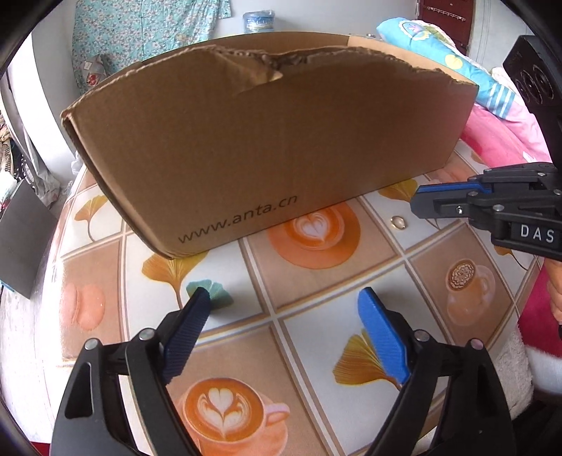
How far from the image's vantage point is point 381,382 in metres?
0.090

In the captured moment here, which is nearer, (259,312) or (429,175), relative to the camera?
(259,312)

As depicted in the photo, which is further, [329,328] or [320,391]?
[329,328]

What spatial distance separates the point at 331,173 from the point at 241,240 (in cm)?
7.2

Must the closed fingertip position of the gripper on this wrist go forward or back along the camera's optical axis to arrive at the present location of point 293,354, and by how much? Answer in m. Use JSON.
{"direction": "back", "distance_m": 0.028}

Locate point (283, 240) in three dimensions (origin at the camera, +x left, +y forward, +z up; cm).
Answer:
(-0.1, 14.3, -0.3)

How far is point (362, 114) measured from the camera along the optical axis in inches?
3.77

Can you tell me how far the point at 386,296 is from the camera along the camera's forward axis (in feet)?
0.389

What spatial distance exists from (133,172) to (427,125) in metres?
0.190

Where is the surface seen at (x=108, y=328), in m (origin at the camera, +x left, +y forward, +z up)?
(0.119, 0.102, -0.063)

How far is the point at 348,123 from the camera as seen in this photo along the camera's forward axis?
0.098m

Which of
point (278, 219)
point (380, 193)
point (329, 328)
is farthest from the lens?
point (380, 193)

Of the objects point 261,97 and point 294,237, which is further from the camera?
point 294,237

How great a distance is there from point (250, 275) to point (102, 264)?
0.126 m

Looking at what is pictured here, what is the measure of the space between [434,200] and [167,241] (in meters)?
0.168

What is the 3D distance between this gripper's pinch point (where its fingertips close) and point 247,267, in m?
0.026

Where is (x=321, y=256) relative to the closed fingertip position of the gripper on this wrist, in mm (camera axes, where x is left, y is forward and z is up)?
(-25, 5, 22)

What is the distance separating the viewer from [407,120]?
0.364 ft

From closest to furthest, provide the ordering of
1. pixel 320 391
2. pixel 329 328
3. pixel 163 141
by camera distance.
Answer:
pixel 163 141 < pixel 320 391 < pixel 329 328

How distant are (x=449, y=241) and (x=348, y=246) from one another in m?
0.095

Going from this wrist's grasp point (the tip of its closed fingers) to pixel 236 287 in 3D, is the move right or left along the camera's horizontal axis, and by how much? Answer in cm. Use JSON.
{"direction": "left", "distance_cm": 2.7}

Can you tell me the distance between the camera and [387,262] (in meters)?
0.132

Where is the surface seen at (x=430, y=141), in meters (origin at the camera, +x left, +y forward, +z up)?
(-0.127, 0.139, 0.081)

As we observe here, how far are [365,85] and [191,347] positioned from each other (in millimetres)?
148

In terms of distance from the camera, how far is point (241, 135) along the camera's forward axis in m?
0.082

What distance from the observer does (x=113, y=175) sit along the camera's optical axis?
0.220 feet

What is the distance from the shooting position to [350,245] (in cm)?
14.0
